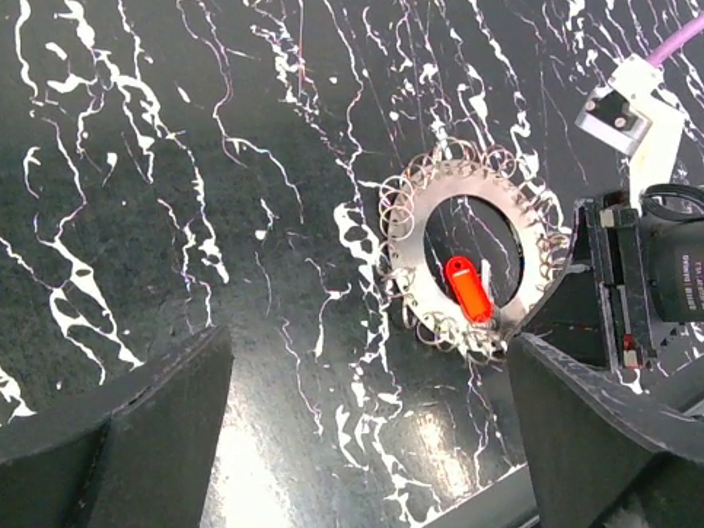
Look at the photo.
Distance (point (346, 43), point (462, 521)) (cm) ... 32.9
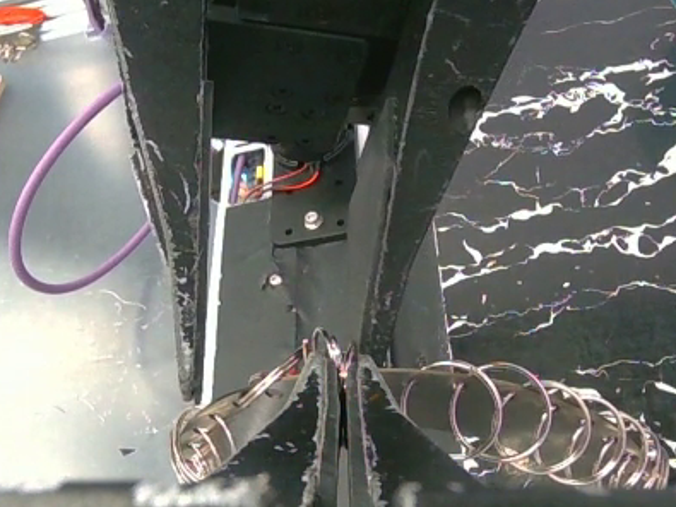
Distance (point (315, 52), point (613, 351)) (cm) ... 31.3
